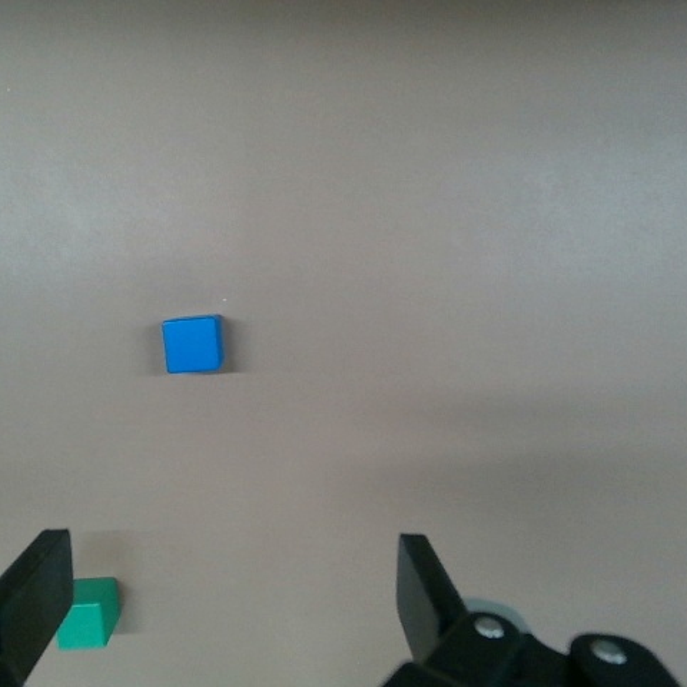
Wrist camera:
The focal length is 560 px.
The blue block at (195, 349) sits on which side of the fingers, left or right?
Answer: left
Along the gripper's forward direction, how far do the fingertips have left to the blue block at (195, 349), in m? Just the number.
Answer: 0.357
